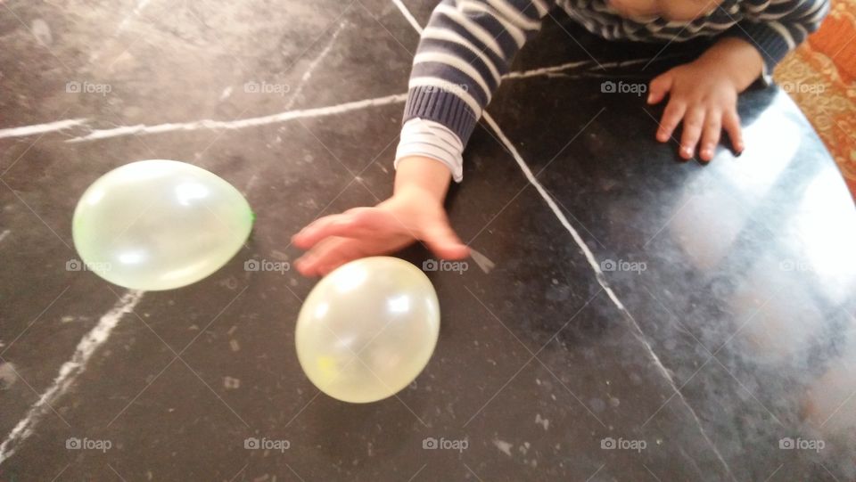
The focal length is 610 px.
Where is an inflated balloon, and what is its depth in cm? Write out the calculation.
Location: (159, 224)
Edge pixels: (71, 231), (251, 216)
Span in pixels = sqrt((251 - 71)**2 + (231 - 216)**2) = 181 px
Physical span ~ 12.5 cm
Distance from the camera = focal length * physical span / span in pixels = 610 * 12.5 / 181 = 42.1 cm
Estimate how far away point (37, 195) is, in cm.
46.8
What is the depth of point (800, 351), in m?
0.459
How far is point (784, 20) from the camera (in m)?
0.559
